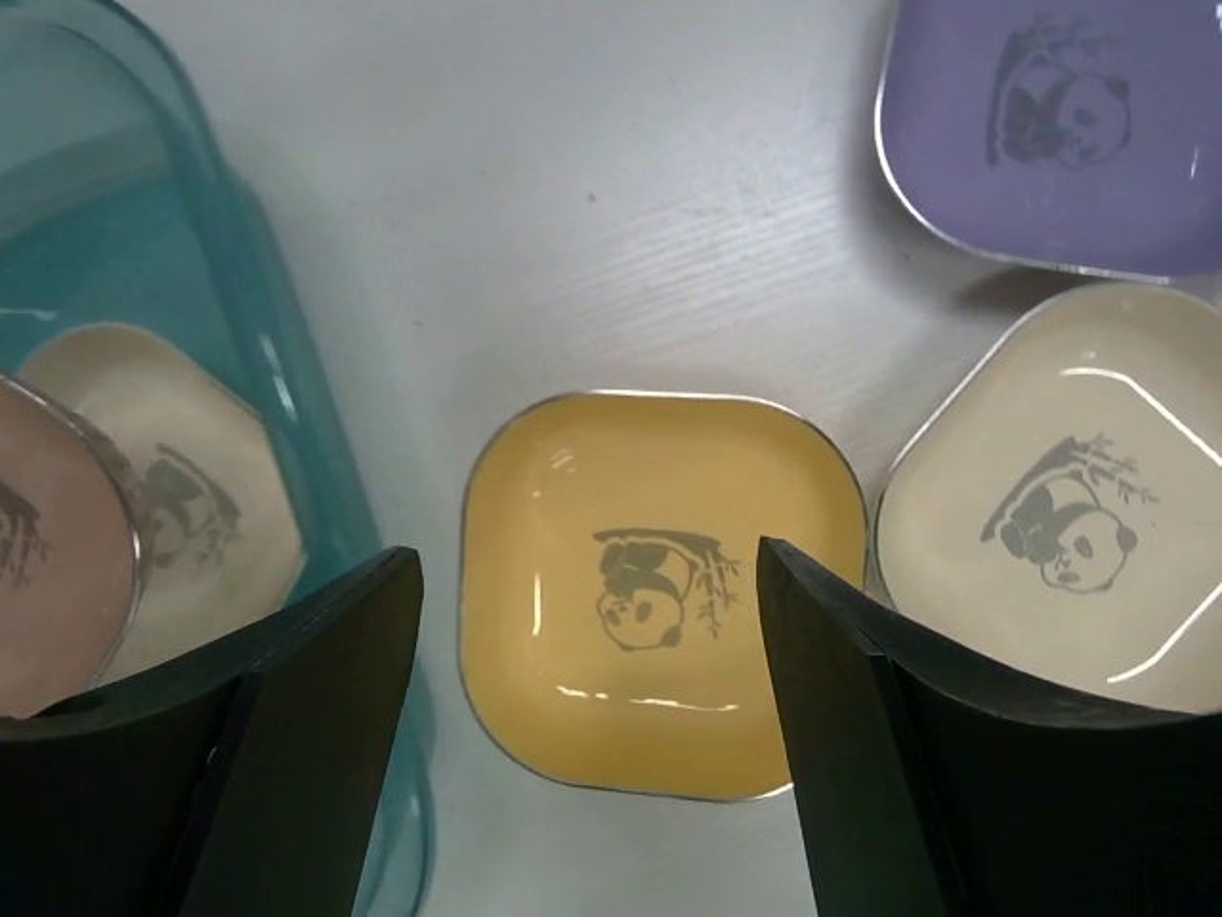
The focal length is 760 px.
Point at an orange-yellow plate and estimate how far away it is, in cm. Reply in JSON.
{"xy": [621, 511], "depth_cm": 29.4}
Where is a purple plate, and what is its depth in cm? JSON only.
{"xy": [1051, 132], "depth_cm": 27.5}
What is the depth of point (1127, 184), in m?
0.271
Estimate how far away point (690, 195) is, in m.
0.296
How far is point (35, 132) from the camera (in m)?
0.307
